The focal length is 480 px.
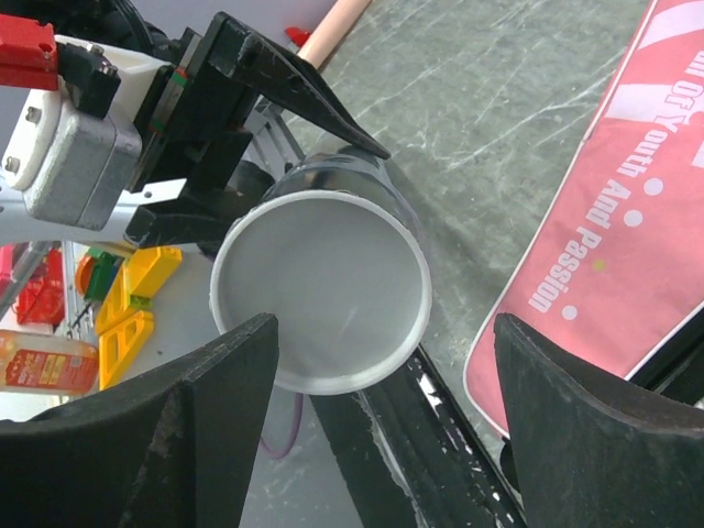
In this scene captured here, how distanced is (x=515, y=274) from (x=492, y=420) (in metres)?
0.109

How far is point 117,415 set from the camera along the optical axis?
2.95 inches

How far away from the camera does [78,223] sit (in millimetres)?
185

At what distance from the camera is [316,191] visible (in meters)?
0.139

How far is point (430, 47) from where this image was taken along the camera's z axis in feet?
1.720

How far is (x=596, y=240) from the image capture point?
0.318 metres

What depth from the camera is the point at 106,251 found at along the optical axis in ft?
2.535

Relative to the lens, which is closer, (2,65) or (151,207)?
(2,65)

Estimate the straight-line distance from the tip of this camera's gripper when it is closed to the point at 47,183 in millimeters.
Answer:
123

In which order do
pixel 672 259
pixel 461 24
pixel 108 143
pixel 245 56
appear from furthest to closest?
pixel 461 24, pixel 672 259, pixel 245 56, pixel 108 143

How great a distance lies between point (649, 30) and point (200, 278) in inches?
23.31

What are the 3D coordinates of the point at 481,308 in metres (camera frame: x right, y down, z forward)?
(0.107, 0.037, 0.386)

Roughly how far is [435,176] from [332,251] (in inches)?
13.31

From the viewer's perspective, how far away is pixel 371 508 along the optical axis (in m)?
0.394

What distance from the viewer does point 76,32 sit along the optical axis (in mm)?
243

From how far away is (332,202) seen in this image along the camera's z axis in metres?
0.142

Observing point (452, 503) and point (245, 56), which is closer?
point (245, 56)

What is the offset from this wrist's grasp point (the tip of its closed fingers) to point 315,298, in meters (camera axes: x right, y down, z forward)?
(-0.021, -0.007, 0.004)

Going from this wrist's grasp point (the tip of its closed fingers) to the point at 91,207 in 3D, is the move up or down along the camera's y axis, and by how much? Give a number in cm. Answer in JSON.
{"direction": "up", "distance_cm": 3.9}

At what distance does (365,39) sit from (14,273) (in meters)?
1.018

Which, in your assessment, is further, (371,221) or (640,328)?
(640,328)

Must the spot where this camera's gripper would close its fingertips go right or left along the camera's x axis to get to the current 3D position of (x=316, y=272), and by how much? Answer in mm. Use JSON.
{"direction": "left", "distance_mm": 21}

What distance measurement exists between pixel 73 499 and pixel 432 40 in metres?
0.556

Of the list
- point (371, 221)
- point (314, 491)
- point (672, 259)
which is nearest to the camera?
point (371, 221)

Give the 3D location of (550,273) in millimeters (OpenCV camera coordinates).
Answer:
(145, 7, 335)

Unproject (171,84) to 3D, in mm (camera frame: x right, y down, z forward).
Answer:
(-79, -79, 218)

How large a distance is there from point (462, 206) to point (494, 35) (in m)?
0.186
